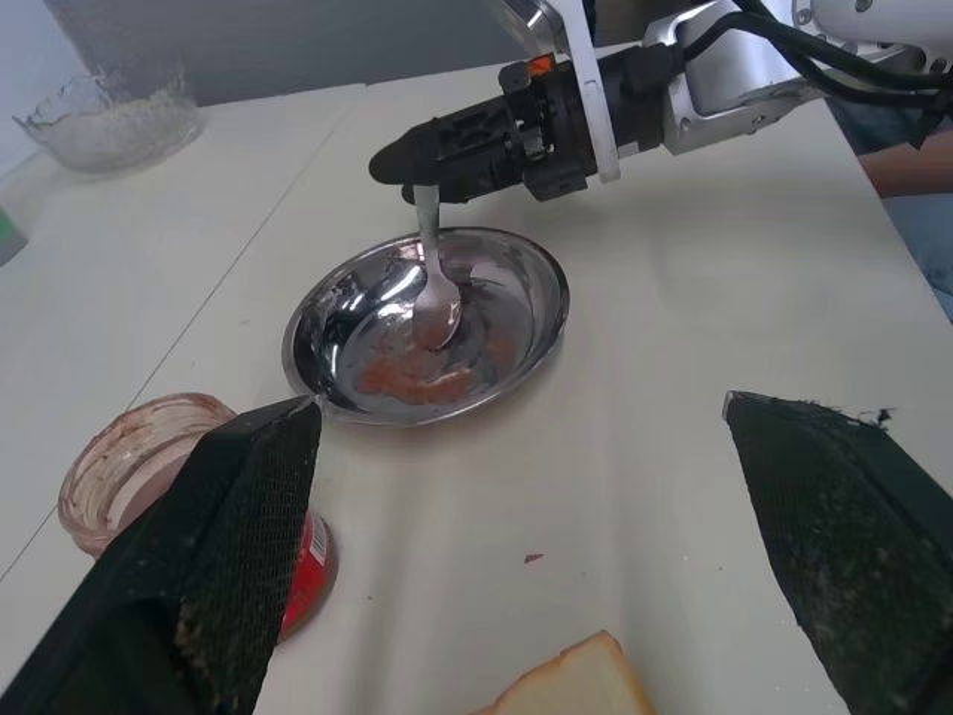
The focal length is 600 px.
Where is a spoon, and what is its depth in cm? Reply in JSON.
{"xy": [434, 288], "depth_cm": 31.1}
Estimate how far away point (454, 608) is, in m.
0.20
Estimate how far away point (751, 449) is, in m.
0.10
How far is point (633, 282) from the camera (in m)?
0.30
